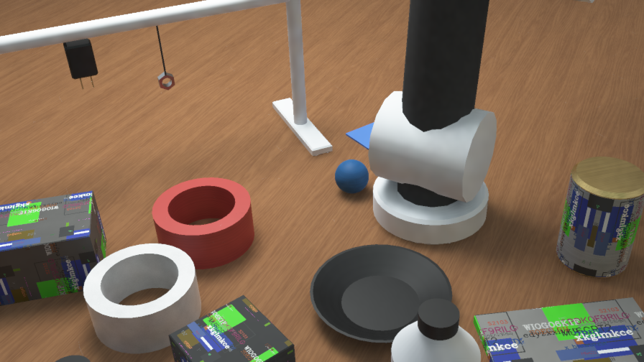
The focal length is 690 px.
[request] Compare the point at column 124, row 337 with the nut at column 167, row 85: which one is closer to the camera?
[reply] The point at column 124, row 337
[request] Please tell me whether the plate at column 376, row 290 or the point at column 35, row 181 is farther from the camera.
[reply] The point at column 35, row 181
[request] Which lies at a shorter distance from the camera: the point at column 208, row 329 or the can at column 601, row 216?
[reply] The point at column 208, row 329
